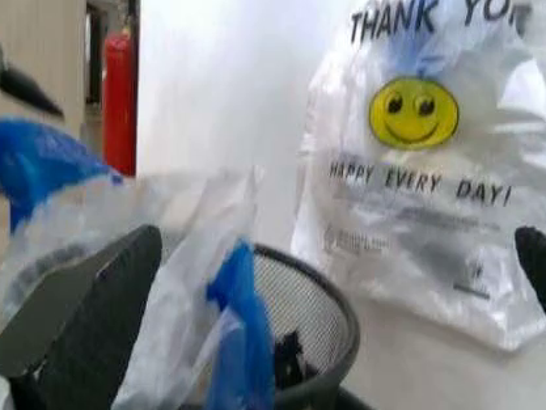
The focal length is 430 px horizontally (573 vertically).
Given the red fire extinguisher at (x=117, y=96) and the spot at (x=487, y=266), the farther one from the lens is the red fire extinguisher at (x=117, y=96).
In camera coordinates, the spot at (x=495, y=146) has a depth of 16 in.
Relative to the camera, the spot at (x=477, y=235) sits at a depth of 16 in.
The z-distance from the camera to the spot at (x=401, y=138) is 19 in.
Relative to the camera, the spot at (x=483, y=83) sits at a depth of 16 in.
